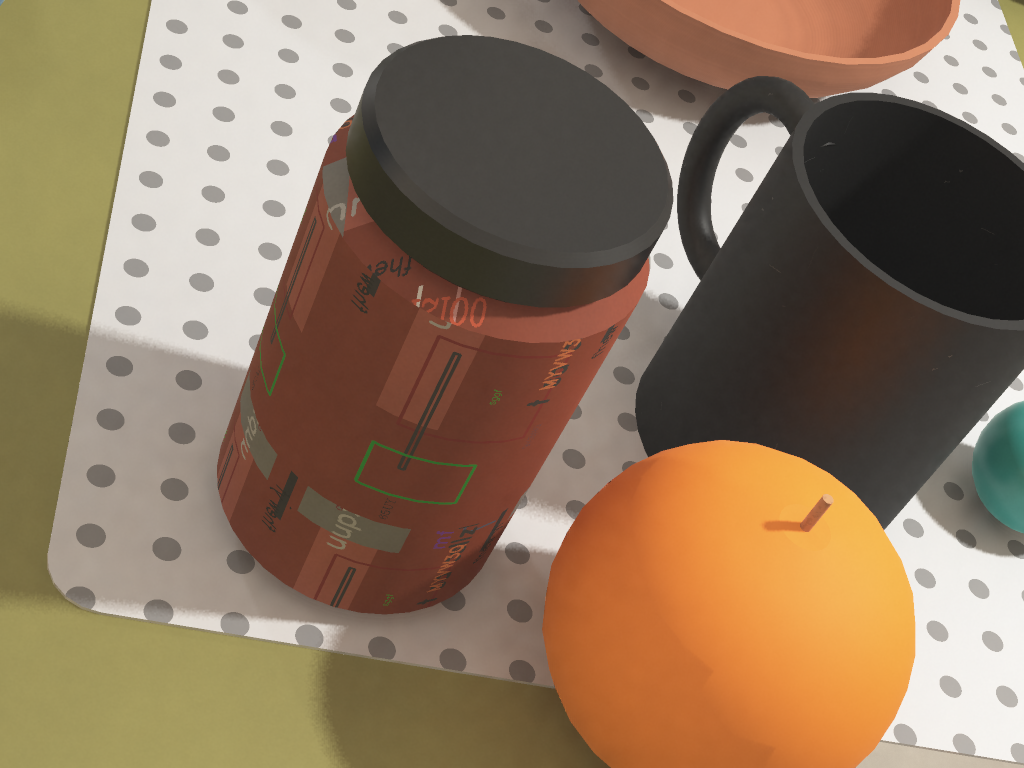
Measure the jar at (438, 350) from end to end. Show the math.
Actual size ≈ 13.3 cm
Edge pixels: (346, 609), (545, 52)
Apparent size = sqrt((545 - 346)^2 + (609 - 52)^2) = 591 px
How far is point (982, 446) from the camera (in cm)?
47.6
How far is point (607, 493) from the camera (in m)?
0.368
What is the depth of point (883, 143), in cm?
44.1
